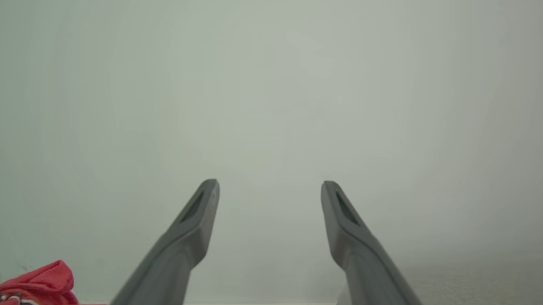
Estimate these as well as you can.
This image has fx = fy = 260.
* **the spot at pixel <266, 67> distance to camera (cm):** 60
* **point-to-point distance the spot at pixel <98, 143>–the spot at pixel <266, 67> (cm):** 46
* **camera range to the spot at pixel <98, 143> (cm):** 66
* **the spot at pixel <103, 285> depth estimate (cm):** 75
* **range to the spot at pixel <49, 107> (cm):** 65
* **the spot at pixel <246, 183> depth estimate (cm):** 66
* **camera range to the spot at pixel <43, 126> (cm):** 66
